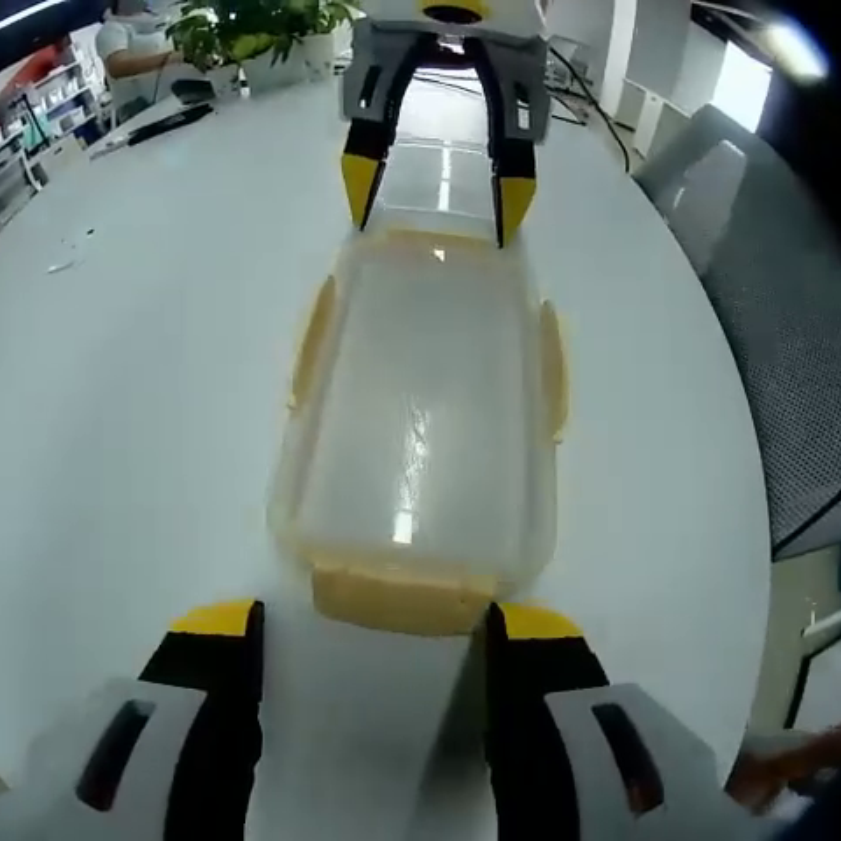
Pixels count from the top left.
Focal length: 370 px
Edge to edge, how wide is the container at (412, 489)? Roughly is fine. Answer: 12 cm
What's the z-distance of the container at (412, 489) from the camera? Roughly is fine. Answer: 14 cm
